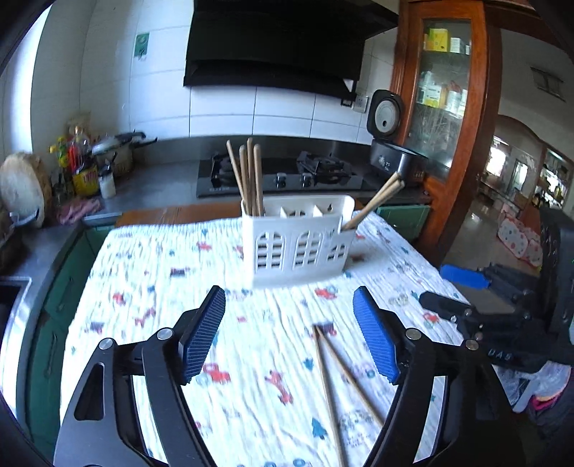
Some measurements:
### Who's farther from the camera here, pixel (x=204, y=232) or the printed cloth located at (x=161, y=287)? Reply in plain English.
For pixel (x=204, y=232) versus the printed cloth located at (x=161, y=287), the deeper object is pixel (x=204, y=232).

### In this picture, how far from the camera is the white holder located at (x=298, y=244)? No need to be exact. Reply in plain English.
In this image, the depth of the white holder located at (x=298, y=244) is roughly 34cm.

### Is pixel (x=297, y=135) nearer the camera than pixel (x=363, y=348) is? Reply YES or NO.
NO.

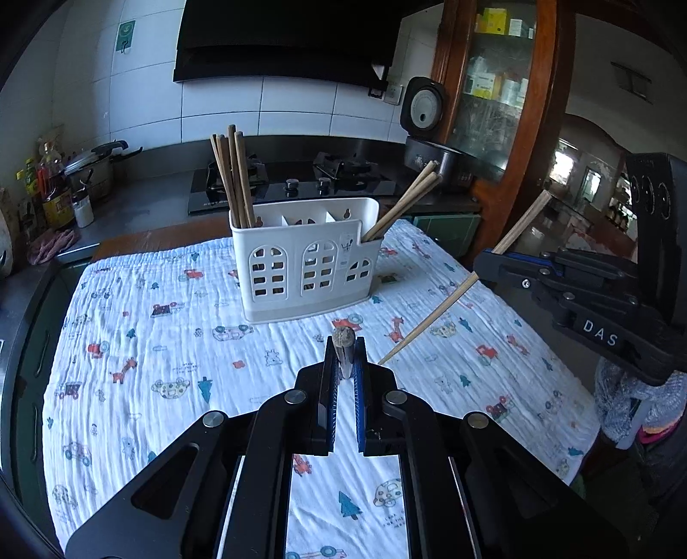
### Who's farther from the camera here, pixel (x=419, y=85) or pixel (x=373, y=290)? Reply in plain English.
For pixel (x=419, y=85) versus pixel (x=373, y=290), the deeper object is pixel (x=419, y=85).

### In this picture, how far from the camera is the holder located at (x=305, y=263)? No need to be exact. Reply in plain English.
In this image, the depth of the holder located at (x=305, y=263) is roughly 31cm.

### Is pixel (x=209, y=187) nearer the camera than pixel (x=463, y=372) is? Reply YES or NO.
NO.

